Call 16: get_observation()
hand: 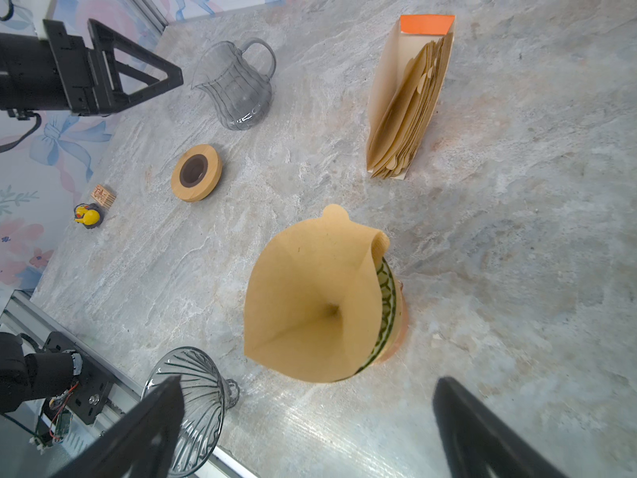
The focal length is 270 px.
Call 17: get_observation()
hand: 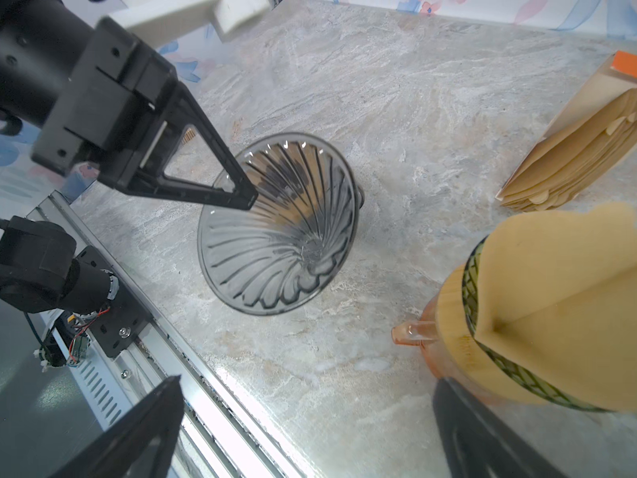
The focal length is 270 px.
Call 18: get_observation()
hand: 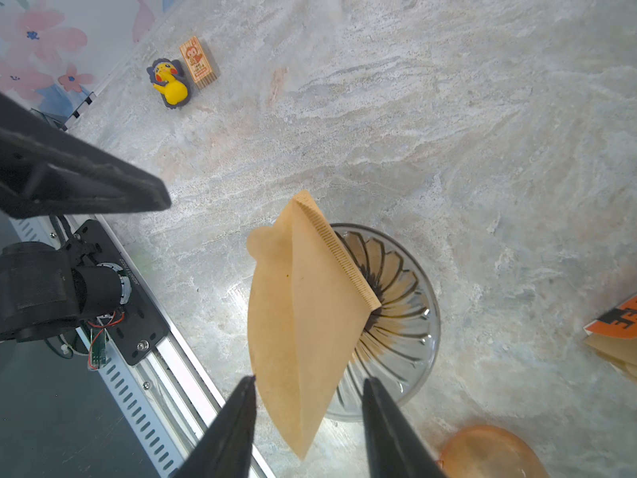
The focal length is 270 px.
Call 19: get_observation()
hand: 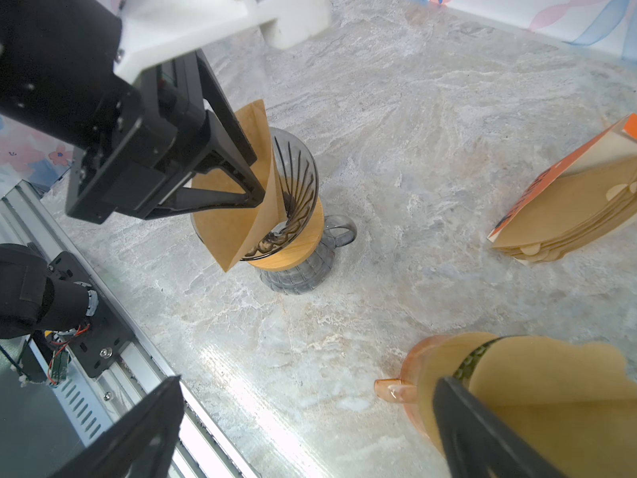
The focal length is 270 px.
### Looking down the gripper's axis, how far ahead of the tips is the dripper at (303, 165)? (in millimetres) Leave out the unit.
162

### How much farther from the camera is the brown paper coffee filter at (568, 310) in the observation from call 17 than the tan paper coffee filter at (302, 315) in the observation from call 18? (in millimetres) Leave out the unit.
27

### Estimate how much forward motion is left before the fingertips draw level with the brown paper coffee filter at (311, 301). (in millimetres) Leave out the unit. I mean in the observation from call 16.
108

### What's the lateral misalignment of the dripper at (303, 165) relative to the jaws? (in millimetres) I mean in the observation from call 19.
left by 3

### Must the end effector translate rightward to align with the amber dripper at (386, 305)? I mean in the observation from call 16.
yes

